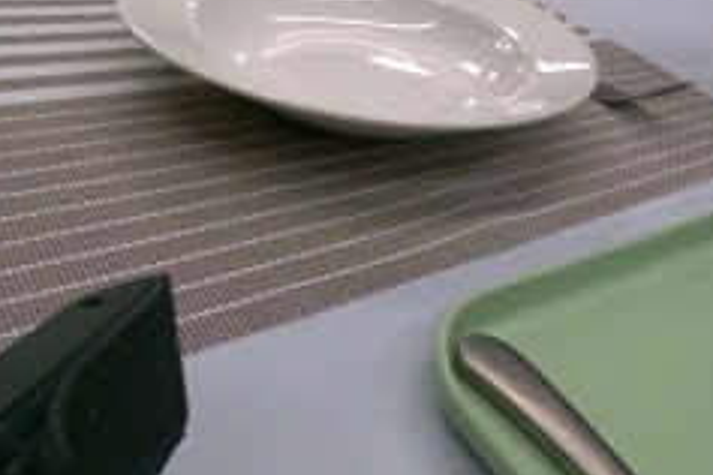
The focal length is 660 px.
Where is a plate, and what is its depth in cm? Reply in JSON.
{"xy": [368, 40], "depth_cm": 34.3}
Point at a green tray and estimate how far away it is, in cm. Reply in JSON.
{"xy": [675, 329], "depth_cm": 21.5}
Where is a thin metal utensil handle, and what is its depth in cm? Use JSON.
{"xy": [497, 371], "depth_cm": 17.5}
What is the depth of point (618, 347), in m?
0.20
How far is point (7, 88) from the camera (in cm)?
25.8
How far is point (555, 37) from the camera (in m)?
0.33
